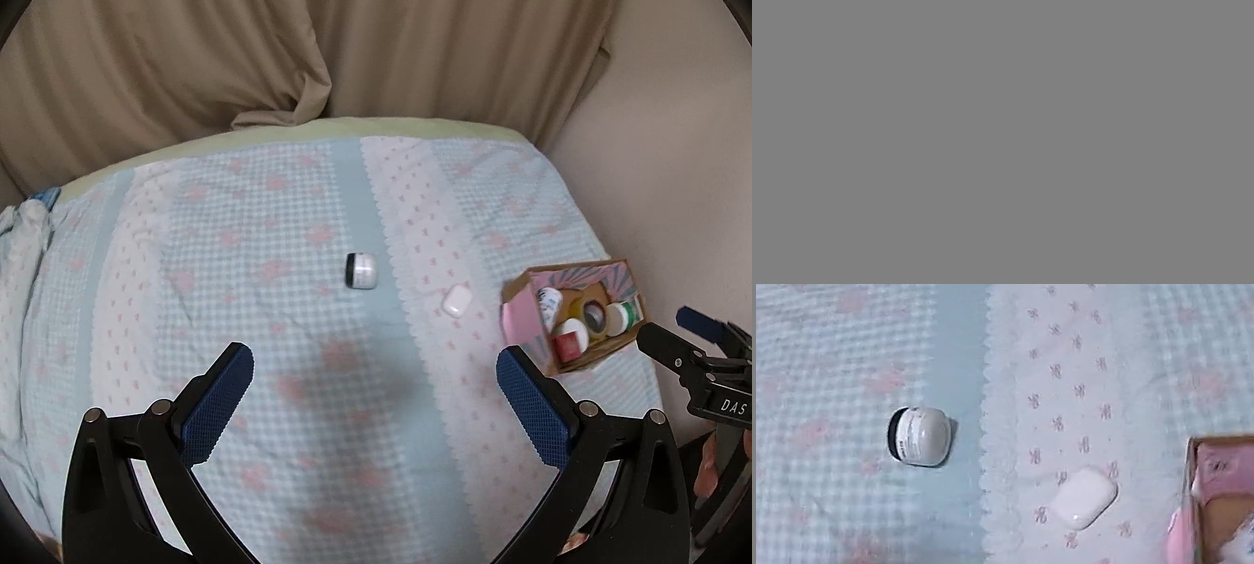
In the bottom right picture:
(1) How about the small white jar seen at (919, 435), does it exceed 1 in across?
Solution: yes
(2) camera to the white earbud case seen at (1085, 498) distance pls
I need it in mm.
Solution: 449 mm
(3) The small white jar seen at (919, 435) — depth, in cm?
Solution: 46.2 cm
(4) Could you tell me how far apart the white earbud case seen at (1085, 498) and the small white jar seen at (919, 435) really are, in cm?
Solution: 16.2 cm
